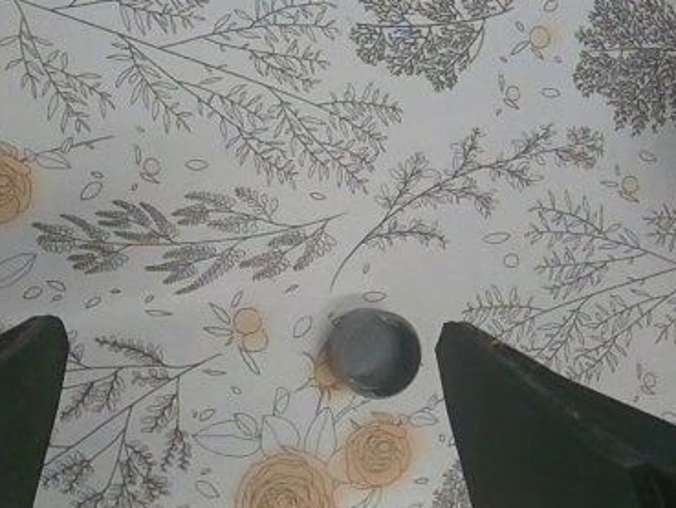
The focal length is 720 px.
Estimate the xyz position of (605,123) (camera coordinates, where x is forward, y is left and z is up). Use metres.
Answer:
(0.309, -0.110, 0.054)

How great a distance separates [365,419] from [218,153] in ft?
0.385

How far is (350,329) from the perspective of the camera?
0.273 meters

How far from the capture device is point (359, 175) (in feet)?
0.919

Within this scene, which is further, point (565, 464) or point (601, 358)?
point (601, 358)

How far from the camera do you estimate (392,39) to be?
0.925 ft

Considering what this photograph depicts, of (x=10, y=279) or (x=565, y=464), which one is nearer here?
(x=565, y=464)

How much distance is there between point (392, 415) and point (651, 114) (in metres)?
0.166

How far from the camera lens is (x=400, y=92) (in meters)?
0.284

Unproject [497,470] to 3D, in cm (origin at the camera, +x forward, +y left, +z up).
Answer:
(12.0, -2.6, -3.5)

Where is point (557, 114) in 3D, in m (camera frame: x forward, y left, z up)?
(0.303, -0.089, 0.057)

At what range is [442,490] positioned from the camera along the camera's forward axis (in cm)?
29.5

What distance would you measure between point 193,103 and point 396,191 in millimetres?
85

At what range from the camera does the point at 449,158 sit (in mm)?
290

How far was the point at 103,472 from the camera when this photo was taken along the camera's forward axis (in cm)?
25.7

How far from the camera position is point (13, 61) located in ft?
0.796

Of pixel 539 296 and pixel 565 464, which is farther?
pixel 539 296

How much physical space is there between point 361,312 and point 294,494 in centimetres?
7.5

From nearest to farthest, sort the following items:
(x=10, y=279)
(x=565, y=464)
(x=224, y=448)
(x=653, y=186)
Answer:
(x=565, y=464) < (x=10, y=279) < (x=224, y=448) < (x=653, y=186)

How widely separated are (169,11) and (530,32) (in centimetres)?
14.4

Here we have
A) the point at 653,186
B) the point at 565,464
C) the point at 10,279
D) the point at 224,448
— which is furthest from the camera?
the point at 653,186

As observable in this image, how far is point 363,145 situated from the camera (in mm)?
280

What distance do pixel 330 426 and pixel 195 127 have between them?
0.411 ft
